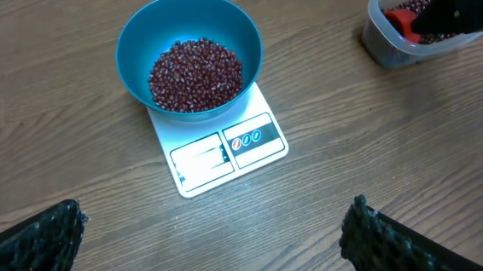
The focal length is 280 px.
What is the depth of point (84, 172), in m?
0.362
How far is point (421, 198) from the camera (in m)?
0.354
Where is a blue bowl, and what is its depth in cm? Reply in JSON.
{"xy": [183, 16], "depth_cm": 36.8}
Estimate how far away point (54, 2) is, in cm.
47.4
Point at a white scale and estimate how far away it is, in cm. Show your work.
Position in the image: (218, 147)
Edges: (165, 155), (271, 112)
Apparent span = sqrt((271 - 165)**2 + (155 - 112)**2) = 114 px
Real span ~ 15.2 cm
Distance = focal length * real span / apparent span = 280 * 15.2 / 114 = 37.3 cm
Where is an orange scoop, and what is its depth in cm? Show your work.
Position in the image: (401, 16)
Edges: (397, 30), (415, 13)
Apparent span = sqrt((415 - 397)**2 + (30 - 13)**2) = 25 px
Real span ~ 3.2 cm
Distance = focal length * real span / apparent span = 280 * 3.2 / 25 = 35.8 cm
